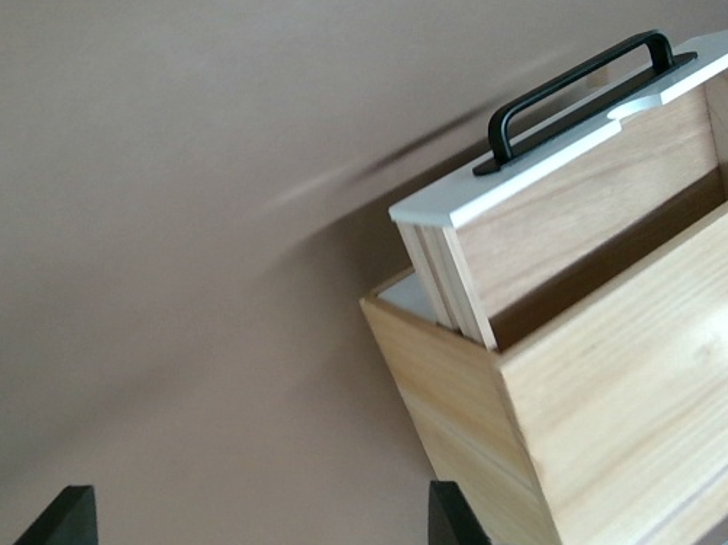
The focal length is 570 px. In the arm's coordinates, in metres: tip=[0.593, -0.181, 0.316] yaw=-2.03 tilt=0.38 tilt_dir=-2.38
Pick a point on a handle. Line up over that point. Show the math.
Handle: pixel (666, 63)
Spot straight below the gripper: (147, 279)
Offset right in the image ≈ 0.363 m
Offset up in the image ≈ 0.160 m
Image right, in the arm's axes = (cos(yaw), sin(yaw)) = (cos(-2.03), sin(-2.03)) = (-0.443, -0.896)
Image up, in the arm's axes = (-sin(yaw), cos(yaw)) = (0.896, -0.443)
Move = offset right · image right + offset up · image up = 0.363 · (-0.443, -0.896) + 0.160 · (0.896, -0.443) = (-0.017, -0.396) m
Goal = tip + move = (0.593, -0.181) + (-0.017, -0.396) = (0.576, -0.577) m
Length of the move = √((-0.017)² + (-0.396)²) = 0.396 m
Lined up before the move (within 0.02 m)? 0.396 ≥ 0.02, so no
